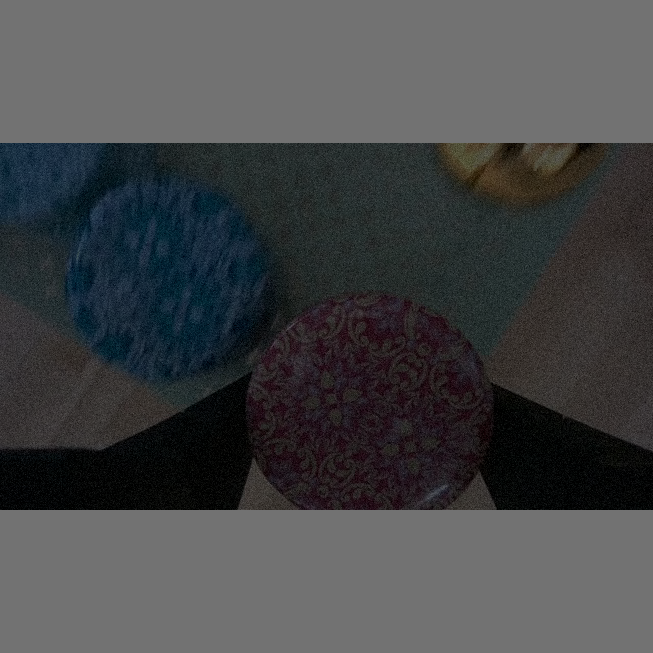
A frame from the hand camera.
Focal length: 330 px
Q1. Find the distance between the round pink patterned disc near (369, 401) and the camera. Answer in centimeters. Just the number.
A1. 8.3

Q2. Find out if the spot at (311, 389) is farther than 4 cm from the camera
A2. yes

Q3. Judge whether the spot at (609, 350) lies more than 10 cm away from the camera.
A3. yes

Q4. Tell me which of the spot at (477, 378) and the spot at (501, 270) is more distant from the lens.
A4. spot at (501, 270)

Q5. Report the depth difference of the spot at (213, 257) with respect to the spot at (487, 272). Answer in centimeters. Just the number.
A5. -3.7

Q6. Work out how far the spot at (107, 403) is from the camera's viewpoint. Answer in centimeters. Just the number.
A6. 27.6

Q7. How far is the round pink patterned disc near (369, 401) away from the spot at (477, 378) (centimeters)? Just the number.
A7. 2.7

